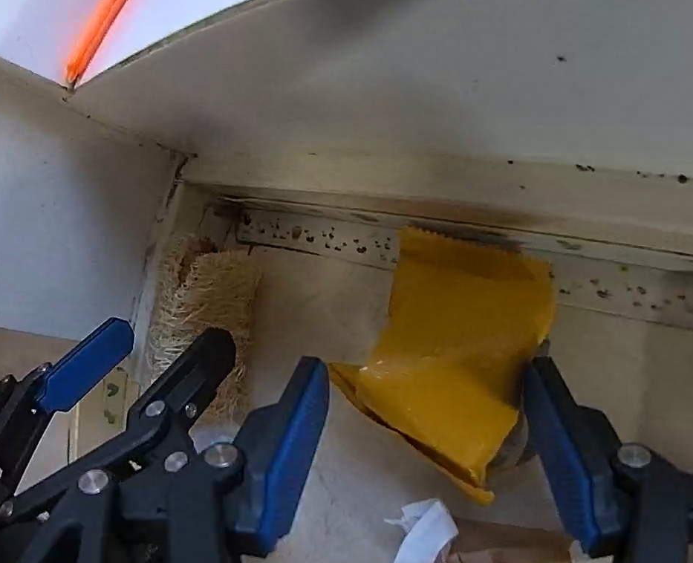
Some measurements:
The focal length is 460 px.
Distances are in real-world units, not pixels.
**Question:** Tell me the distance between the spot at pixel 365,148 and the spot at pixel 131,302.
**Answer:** 14.9 cm

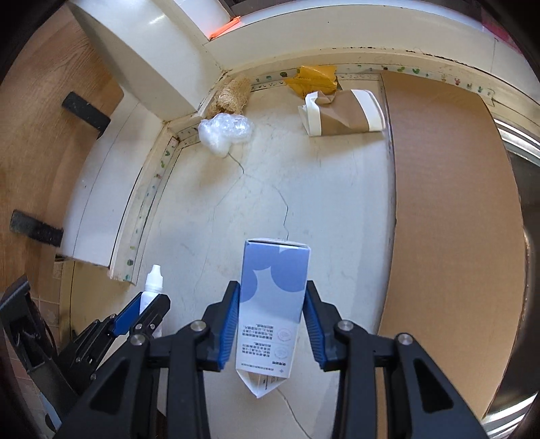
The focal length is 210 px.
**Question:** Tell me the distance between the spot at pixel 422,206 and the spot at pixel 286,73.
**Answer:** 26.7 cm

